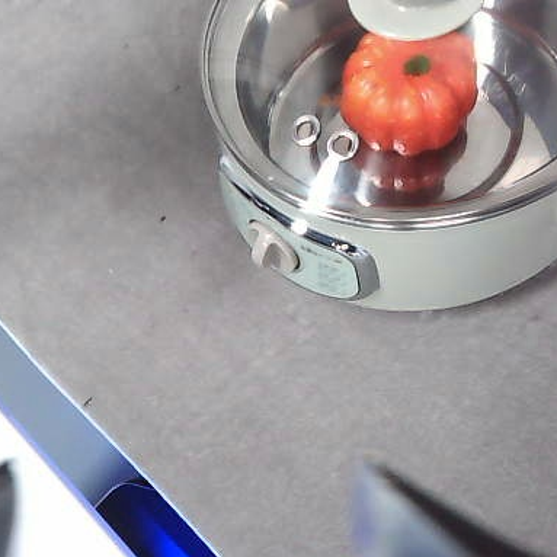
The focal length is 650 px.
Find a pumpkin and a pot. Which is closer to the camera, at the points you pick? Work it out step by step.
Pumpkin: pixel (407, 90), depth ≈ 38.7 cm
Pot: pixel (447, 229), depth ≈ 32.4 cm
Comparison: 32.4 < 38.7
Answer: pot
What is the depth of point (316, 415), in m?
0.445
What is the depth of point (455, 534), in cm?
9.8
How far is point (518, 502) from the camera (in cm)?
39.6
